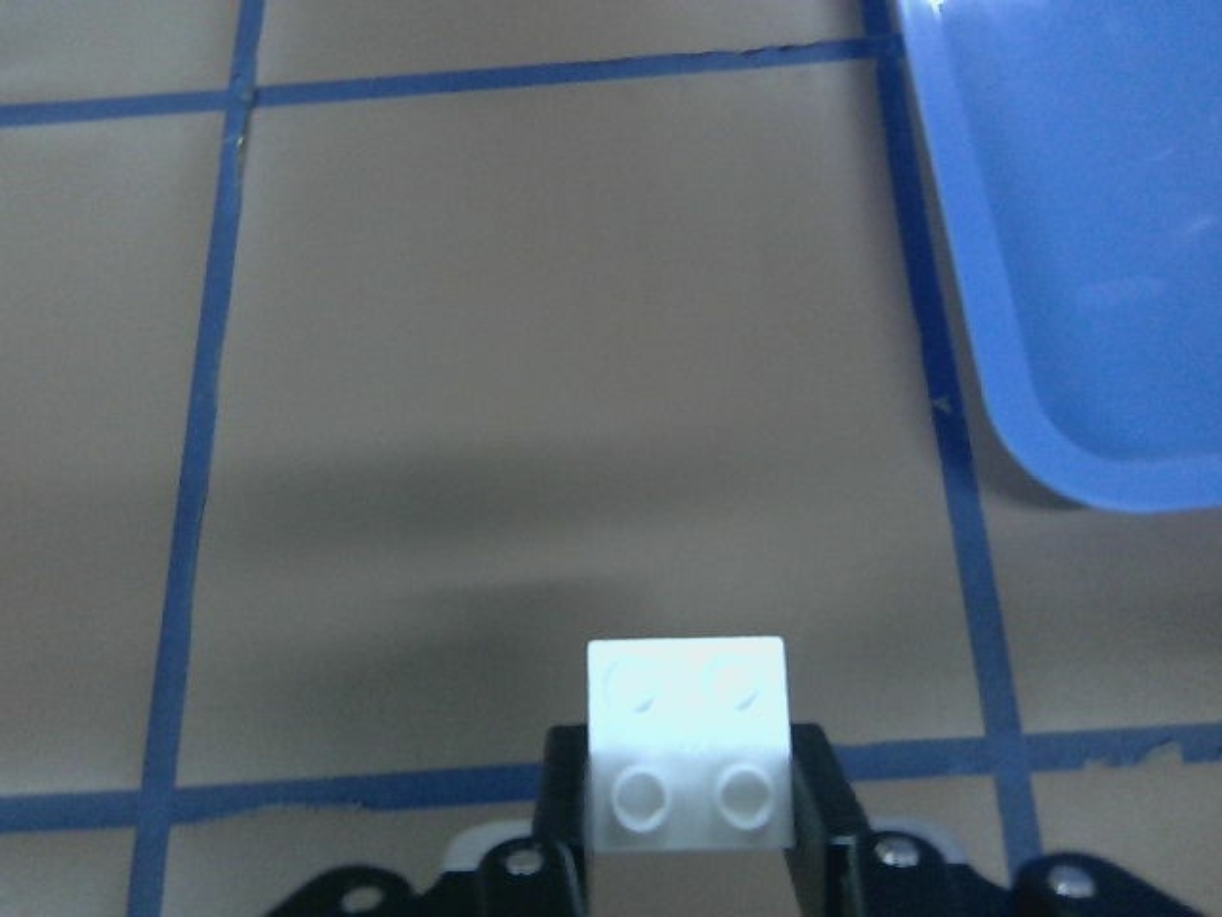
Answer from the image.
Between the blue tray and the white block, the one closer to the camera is the white block.
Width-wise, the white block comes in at 3.1 centimetres.
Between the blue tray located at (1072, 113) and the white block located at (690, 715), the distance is 27.4 centimetres.
